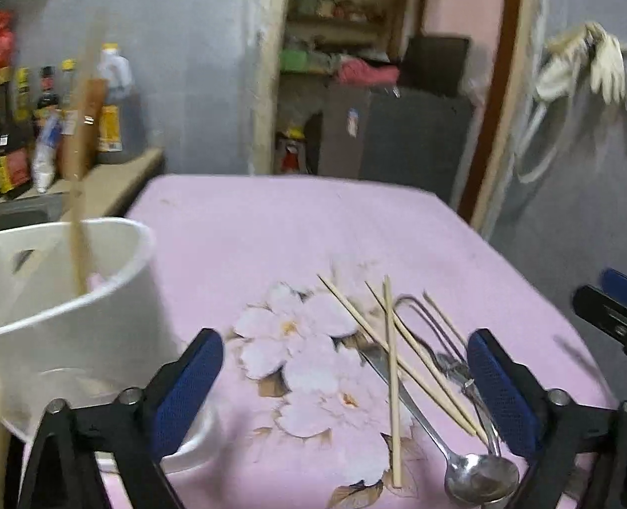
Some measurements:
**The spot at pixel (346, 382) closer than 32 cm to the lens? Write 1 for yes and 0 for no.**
1

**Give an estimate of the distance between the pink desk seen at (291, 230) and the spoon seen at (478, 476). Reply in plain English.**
About 29.5 cm.

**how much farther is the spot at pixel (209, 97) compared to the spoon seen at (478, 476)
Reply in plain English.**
Estimated 43.8 cm.

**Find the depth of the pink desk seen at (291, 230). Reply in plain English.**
Depth: 34.2 cm.

